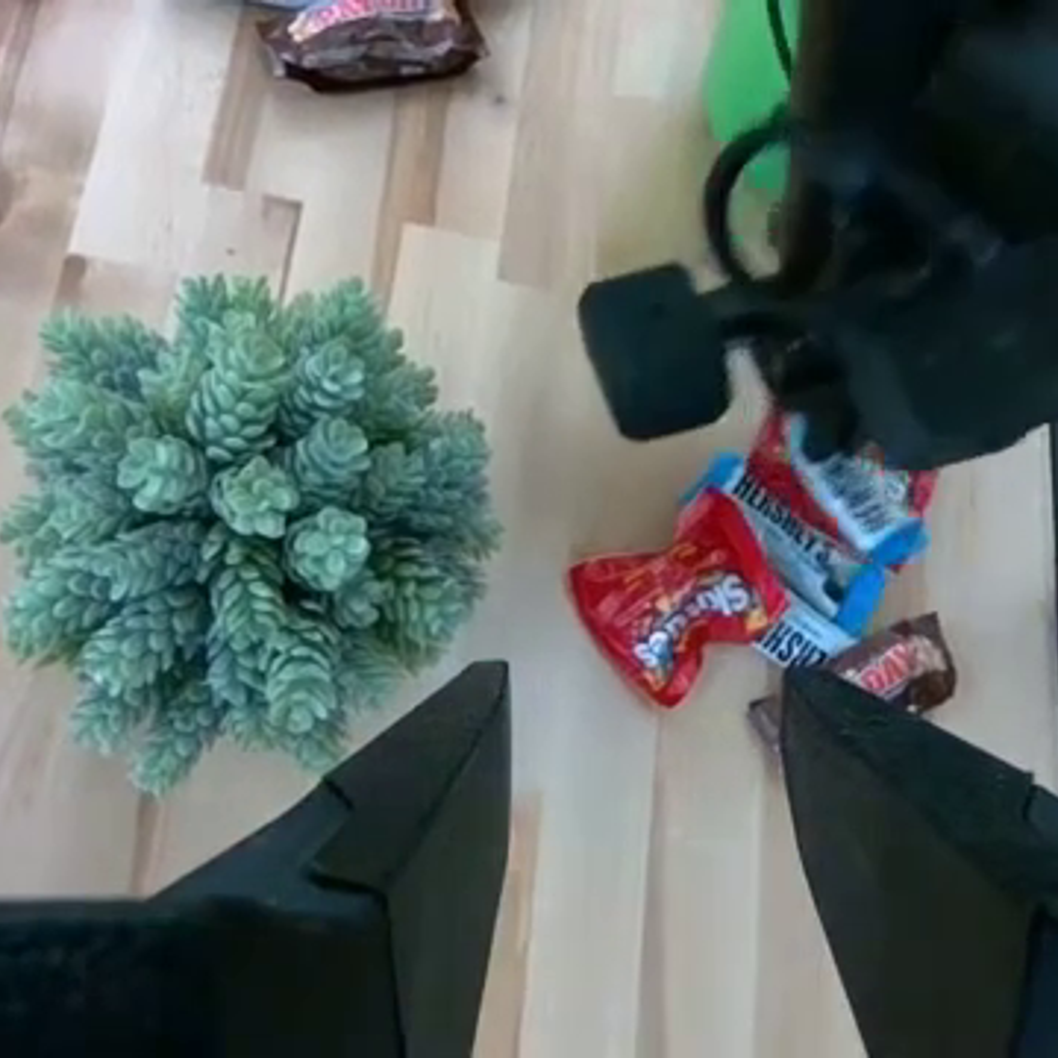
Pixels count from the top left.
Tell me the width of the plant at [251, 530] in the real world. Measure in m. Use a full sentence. From the image, the width of the plant at [251, 530] is estimated at 0.132 metres.
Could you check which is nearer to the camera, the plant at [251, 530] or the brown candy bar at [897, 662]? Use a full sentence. Depth-wise, of the plant at [251, 530] and the brown candy bar at [897, 662], the nearer is the plant.
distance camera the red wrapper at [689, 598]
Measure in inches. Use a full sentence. In this image, the depth of the red wrapper at [689, 598] is roughly 14.9 inches.
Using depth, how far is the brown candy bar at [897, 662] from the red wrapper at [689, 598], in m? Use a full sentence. A string stretched from the brown candy bar at [897, 662] to the red wrapper at [689, 598] would measure 0.091 metres.
